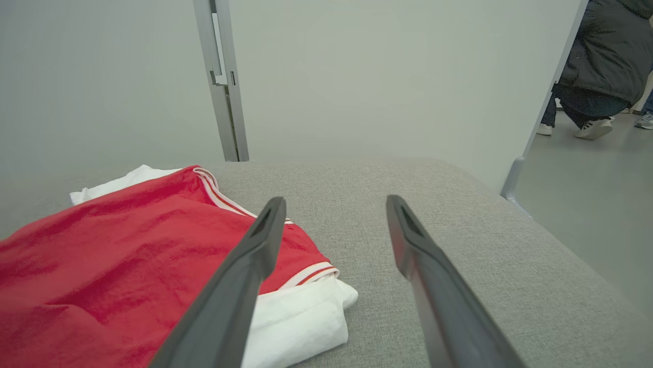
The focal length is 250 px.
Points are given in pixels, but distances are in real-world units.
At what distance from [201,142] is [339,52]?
1.593ft

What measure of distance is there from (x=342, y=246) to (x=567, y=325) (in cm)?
22.2

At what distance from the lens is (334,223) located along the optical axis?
12.60 inches

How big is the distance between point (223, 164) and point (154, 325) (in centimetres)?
32.1

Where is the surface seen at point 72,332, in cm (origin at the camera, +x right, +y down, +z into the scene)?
(-18.5, 10.9, 17.3)

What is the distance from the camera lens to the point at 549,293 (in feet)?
0.805

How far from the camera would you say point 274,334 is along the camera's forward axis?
0.182 m

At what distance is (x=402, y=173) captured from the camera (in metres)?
0.461

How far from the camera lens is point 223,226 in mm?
278

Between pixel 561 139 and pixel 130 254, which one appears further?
pixel 561 139

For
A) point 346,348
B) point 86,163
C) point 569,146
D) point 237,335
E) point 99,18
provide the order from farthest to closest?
point 569,146
point 86,163
point 99,18
point 346,348
point 237,335

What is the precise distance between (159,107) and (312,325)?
2.511 ft

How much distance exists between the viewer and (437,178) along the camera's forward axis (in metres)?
0.453

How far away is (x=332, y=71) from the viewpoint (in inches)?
27.76

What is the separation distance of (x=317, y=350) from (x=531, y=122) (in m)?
1.028

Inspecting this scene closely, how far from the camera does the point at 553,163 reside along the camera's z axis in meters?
1.725

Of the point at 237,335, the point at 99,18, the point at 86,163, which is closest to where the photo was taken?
the point at 237,335

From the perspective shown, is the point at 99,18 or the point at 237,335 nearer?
the point at 237,335

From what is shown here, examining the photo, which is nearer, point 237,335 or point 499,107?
point 237,335

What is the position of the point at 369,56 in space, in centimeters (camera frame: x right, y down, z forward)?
(12.6, -35.3, 69.6)

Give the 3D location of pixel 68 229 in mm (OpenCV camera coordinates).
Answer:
(-274, 48, 257)

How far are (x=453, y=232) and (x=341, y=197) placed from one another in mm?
156

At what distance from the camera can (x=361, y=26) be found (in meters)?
0.659
